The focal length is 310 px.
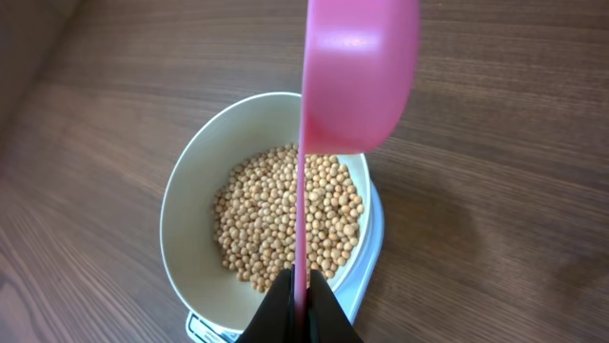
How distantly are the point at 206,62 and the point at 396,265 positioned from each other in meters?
0.377

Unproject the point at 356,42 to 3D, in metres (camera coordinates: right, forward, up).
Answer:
(0.015, 0.086, 0.036)

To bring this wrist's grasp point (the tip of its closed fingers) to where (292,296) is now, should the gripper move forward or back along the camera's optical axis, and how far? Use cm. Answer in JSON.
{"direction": "back", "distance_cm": 1.8}

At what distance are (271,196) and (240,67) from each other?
0.236 m

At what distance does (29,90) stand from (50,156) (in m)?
0.269

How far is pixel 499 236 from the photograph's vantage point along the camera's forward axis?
231 millimetres

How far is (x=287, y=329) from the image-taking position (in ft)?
0.215

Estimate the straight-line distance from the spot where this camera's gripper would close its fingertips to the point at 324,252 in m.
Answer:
0.142

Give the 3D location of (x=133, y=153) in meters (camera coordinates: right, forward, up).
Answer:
(-0.248, 0.455, 0.025)

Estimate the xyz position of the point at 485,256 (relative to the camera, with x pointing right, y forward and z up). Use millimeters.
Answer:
(139, 231, -65)

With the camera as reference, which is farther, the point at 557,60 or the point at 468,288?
the point at 557,60

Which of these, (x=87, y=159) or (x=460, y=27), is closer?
(x=460, y=27)

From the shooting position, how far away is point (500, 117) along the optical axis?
25.7 cm

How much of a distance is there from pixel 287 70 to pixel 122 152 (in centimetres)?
28.9

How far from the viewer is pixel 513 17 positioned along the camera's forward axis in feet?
0.915

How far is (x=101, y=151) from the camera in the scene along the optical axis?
494 mm

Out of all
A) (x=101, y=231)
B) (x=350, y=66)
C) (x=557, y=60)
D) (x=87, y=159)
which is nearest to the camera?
(x=350, y=66)

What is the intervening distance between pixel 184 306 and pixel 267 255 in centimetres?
15.5

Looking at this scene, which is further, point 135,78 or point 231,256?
point 135,78

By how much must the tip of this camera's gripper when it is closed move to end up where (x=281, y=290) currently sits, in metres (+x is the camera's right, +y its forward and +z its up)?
(-0.005, -0.018, 0.005)

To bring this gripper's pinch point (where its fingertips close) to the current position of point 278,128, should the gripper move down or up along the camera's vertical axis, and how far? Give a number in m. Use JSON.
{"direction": "up", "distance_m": 0.071}

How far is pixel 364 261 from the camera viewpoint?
244mm

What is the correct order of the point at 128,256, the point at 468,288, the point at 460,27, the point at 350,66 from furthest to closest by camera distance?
1. the point at 128,256
2. the point at 460,27
3. the point at 468,288
4. the point at 350,66

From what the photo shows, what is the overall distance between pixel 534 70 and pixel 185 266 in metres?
0.327

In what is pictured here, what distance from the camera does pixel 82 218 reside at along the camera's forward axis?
0.460 m

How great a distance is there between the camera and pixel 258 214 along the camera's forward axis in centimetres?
25.5

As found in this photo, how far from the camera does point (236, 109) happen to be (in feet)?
0.816
